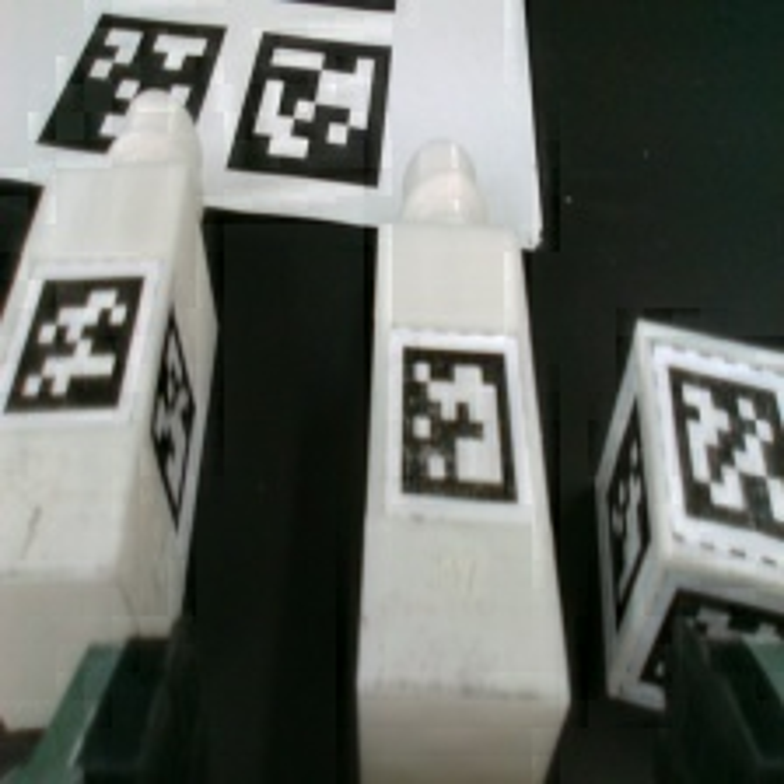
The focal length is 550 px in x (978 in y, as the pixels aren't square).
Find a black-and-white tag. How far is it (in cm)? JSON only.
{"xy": [313, 106], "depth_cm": 19.0}
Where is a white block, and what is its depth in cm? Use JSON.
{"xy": [691, 481], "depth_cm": 9.5}
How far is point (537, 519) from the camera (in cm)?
9.1
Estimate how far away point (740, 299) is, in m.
0.159
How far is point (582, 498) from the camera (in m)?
0.130
